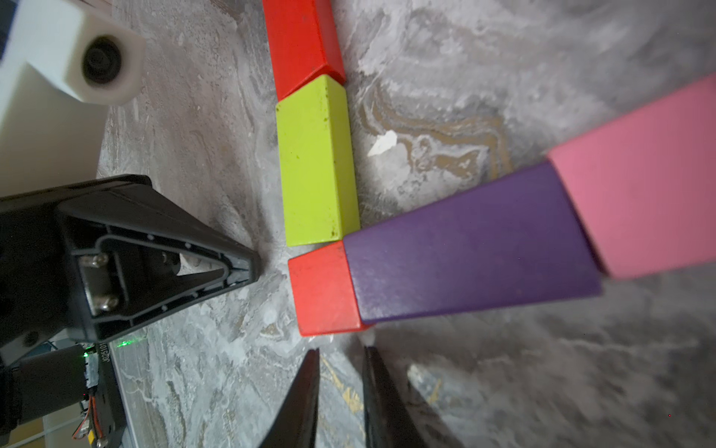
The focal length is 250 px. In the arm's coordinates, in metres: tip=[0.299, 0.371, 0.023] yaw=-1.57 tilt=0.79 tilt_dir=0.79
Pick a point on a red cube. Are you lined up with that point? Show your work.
Red cube: pixel (324, 288)
Spot straight below the gripper: (357, 356)
Gap right in the image: about -0.004 m
Gap up in the image: about 0.026 m
Image right, in the arm's axes = (cos(yaw), sin(yaw)) = (cos(-1.57), sin(-1.57)) = (0.001, -1.000)
Image up, in the arm's axes = (-sin(yaw), cos(yaw)) = (1.000, 0.001)
Move = gap right * image right + gap up * image up = -0.004 * (0.001, -1.000) + 0.026 * (1.000, 0.001) = (0.026, 0.004) m
Goal = tip + move = (0.299, 0.371) + (0.026, 0.004) = (0.325, 0.375) m
Distance to move = sqrt(0.026^2 + 0.004^2) = 0.026 m
Lined up (within 0.02 m)? 0.026 >= 0.02, so no
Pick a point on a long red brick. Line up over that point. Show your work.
Long red brick: pixel (300, 43)
Spot straight below the gripper: (357, 356)
Gap right in the image: about -0.016 m
Gap up in the image: about 0.119 m
Image right, in the arm's axes = (cos(yaw), sin(yaw)) = (cos(-1.57), sin(-1.57)) = (0.001, -1.000)
Image up, in the arm's axes = (-sin(yaw), cos(yaw)) = (1.000, 0.001)
Move = gap right * image right + gap up * image up = -0.016 * (0.001, -1.000) + 0.119 * (1.000, 0.001) = (0.119, 0.016) m
Goal = tip + move = (0.299, 0.371) + (0.119, 0.016) = (0.418, 0.387) m
Distance to move = sqrt(0.119^2 + 0.016^2) = 0.120 m
Already lined up (within 0.02 m)? 0.120 >= 0.02, so no
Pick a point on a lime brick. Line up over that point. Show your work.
Lime brick: pixel (316, 162)
Spot straight below the gripper: (357, 356)
Gap right in the image: about -0.008 m
Gap up in the image: about 0.071 m
Image right, in the arm's axes = (cos(yaw), sin(yaw)) = (cos(-1.57), sin(-1.57)) = (0.001, -1.000)
Image up, in the arm's axes = (-sin(yaw), cos(yaw)) = (1.000, 0.001)
Move = gap right * image right + gap up * image up = -0.008 * (0.001, -1.000) + 0.071 * (1.000, 0.001) = (0.071, 0.008) m
Goal = tip + move = (0.299, 0.371) + (0.071, 0.008) = (0.370, 0.379) m
Distance to move = sqrt(0.071^2 + 0.008^2) = 0.071 m
Already lined up (within 0.02 m)? 0.071 >= 0.02, so no
